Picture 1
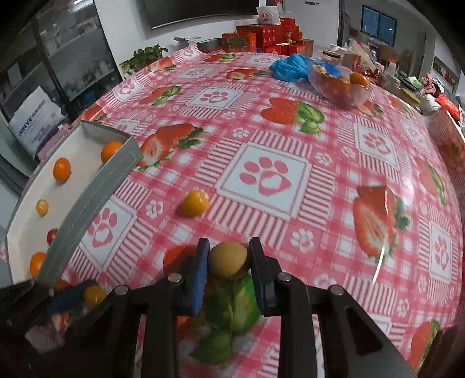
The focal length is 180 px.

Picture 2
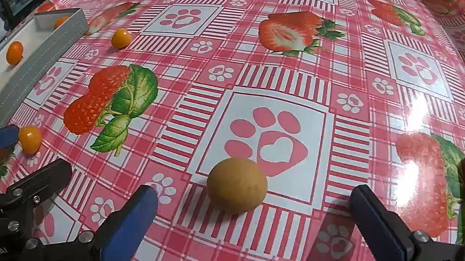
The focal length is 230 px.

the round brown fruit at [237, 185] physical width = 2.7 cm
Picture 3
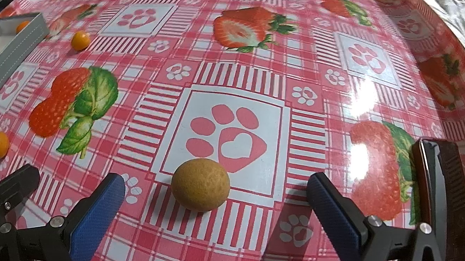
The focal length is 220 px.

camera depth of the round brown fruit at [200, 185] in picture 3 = 9.0 cm
